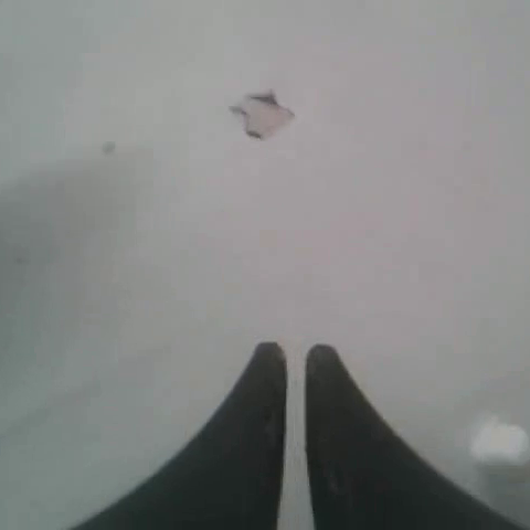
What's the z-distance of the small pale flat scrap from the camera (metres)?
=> 0.238 m
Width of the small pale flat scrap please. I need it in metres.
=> 0.019 m
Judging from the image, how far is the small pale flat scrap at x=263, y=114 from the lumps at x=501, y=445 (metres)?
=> 0.164 m
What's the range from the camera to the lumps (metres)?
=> 0.206 m
